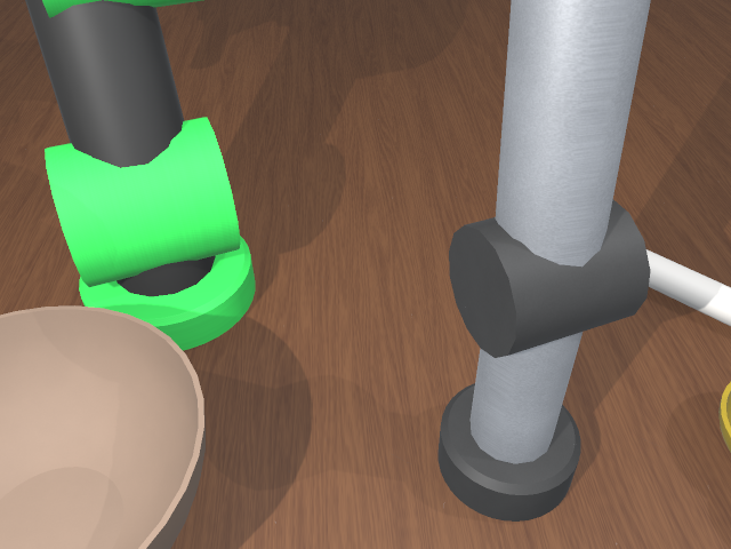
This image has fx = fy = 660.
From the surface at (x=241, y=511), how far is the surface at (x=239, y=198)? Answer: 0.319 m
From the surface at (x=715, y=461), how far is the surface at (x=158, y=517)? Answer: 0.325 m
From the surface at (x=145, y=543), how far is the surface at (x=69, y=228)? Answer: 0.203 m
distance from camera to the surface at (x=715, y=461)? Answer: 0.393 m
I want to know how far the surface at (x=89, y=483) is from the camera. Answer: 0.385 m
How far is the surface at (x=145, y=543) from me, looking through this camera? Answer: 0.276 m
